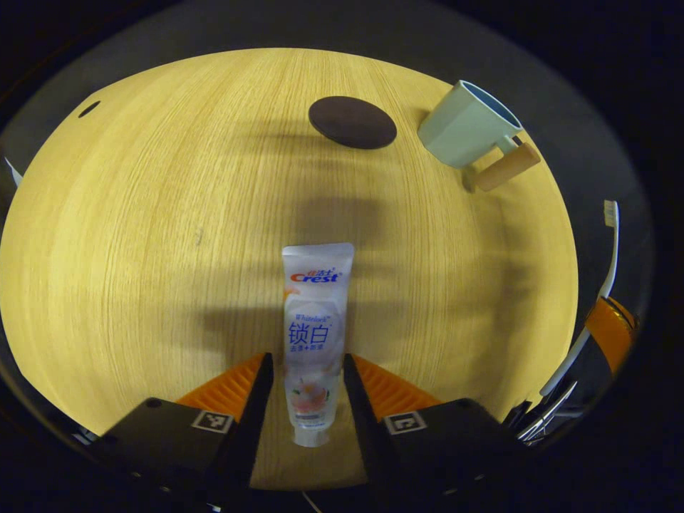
Q1. Any idea how far the surface at <185, 138> is from the surface at <134, 344> (cm)?
A1. 21

Q2. distance from camera to the surface at <142, 218> (cm)?
A2. 13

Q3. I need to know which is nearer the camera, the surface at <219, 338> or the surface at <289, 203>.
A3. surface at <219, 338>

Q4. Compute the depth of the surface at <185, 138> in camera coordinates. [cm]
A4. 15

Q5. How far from the camera would you say the surface at <351, 158> is (cm)?
A5. 19

Q6. Give me the depth of the surface at <134, 344>. [cm]
A6. 11

